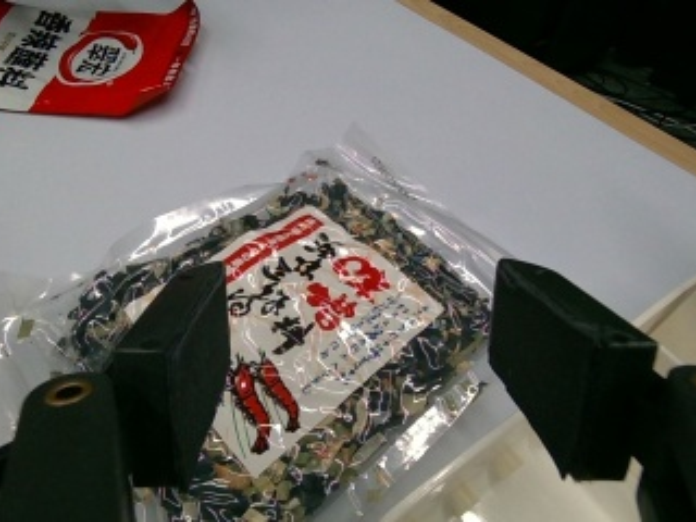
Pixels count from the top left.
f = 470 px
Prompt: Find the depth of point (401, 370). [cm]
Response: Point (401, 370) sits about 21.5 centimetres away.

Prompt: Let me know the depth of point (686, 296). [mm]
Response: Roughly 216 millimetres.

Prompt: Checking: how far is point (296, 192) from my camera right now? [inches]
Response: Estimated at 11.3 inches.

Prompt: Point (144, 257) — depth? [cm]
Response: 23.9 centimetres, roughly.

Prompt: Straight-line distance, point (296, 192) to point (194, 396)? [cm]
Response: 22.1 centimetres or so.

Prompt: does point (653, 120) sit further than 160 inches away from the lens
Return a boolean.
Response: false

